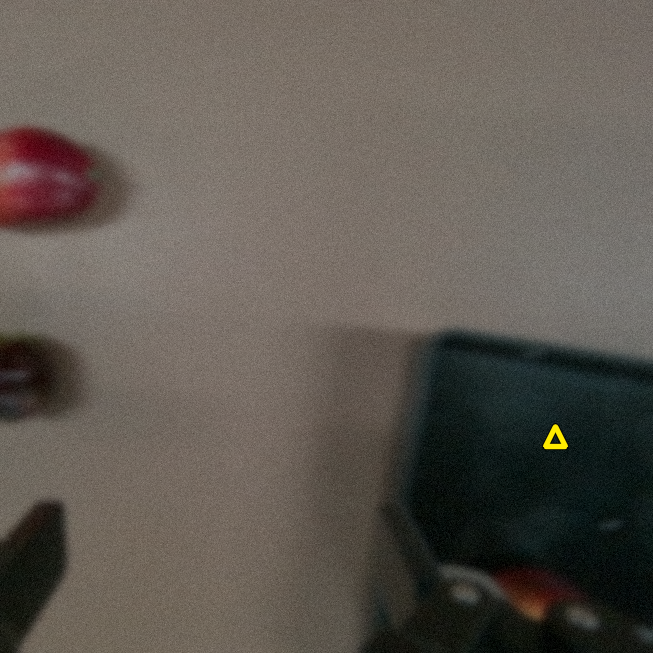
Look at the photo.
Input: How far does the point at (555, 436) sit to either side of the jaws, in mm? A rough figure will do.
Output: 215 right
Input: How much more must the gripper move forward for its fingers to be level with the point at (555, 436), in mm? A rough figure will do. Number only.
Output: 190
